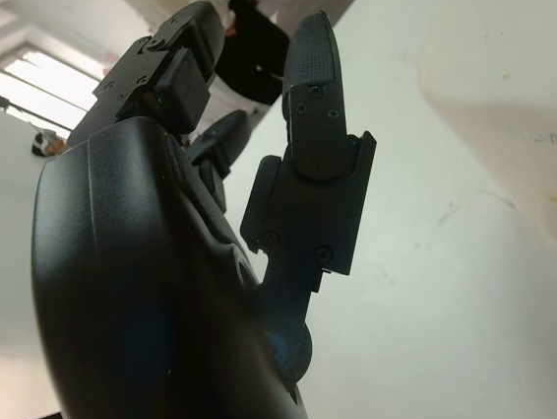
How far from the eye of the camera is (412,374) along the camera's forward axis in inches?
8.63

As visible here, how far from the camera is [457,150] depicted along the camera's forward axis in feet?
0.788

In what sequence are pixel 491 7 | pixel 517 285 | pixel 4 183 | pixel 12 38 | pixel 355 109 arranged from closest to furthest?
pixel 491 7
pixel 517 285
pixel 355 109
pixel 4 183
pixel 12 38

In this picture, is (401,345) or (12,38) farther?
(12,38)

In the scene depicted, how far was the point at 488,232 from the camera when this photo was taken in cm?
21.2

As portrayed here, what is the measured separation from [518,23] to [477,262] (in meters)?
0.165

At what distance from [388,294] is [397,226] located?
0.056 metres

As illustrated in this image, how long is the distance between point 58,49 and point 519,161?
10.794 feet

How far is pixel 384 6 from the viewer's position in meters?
0.336

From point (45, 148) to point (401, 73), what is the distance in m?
1.885

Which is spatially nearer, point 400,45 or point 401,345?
point 401,345

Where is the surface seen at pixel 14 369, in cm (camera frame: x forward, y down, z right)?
(116.6, 67.3, -111.1)

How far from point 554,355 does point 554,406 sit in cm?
2.7

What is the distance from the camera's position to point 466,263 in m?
0.216

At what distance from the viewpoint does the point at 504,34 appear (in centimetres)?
9.4

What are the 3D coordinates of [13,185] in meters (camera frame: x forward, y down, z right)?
(1.387, -0.118, -1.349)

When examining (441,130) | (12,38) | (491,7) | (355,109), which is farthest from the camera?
(12,38)

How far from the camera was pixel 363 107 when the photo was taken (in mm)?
317

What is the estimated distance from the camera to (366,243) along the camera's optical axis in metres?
0.271

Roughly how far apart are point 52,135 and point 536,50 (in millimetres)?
2017

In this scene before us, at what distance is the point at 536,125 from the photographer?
3.54 inches

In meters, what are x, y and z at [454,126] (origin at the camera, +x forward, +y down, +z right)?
(0.118, -0.033, 0.069)

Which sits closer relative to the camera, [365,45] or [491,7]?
[491,7]
